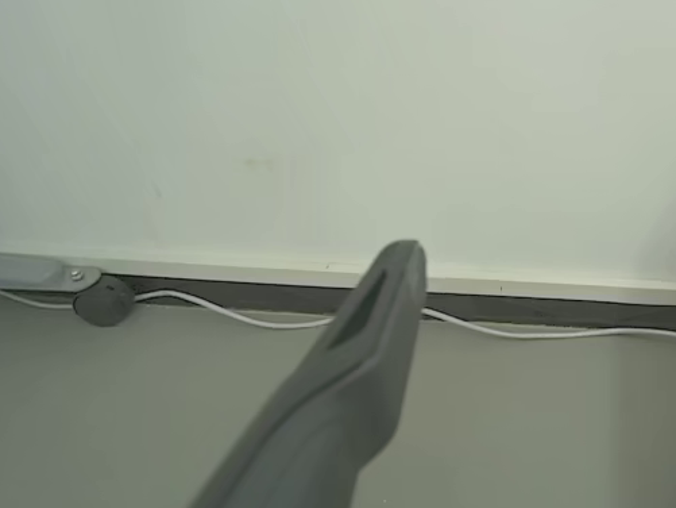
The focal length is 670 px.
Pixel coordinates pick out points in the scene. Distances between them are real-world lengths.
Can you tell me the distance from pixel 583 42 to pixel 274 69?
26.7cm

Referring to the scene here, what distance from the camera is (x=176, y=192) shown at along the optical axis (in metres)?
0.727

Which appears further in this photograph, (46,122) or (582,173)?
(46,122)

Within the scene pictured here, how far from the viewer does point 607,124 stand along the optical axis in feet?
1.751

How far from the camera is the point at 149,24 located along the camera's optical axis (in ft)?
2.028

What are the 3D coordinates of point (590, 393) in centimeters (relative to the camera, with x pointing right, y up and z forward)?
(23.0, -13.3, 59.7)

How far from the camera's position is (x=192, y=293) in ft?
2.605

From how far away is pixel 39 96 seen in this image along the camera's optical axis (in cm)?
70.2

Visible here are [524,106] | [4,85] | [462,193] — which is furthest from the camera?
[4,85]

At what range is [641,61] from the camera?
1.606ft

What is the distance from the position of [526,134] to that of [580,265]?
0.154 m

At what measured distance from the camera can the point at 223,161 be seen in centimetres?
68.5

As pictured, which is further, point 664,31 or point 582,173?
point 582,173

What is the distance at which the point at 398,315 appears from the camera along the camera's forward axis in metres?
0.100

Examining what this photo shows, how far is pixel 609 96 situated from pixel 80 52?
1.525 feet

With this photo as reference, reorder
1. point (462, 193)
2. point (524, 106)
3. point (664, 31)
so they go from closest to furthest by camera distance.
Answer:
point (664, 31), point (524, 106), point (462, 193)

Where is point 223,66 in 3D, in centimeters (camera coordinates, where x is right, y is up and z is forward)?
(-9.6, 16.3, 62.1)

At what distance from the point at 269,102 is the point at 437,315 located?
0.268 metres

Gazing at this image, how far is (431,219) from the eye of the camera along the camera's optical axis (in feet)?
2.144

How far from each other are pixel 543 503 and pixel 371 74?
15.03 inches

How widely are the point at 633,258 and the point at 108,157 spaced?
0.519 meters

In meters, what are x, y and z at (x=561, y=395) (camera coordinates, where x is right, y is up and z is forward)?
(0.205, -0.134, 0.605)

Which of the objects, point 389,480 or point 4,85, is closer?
point 389,480
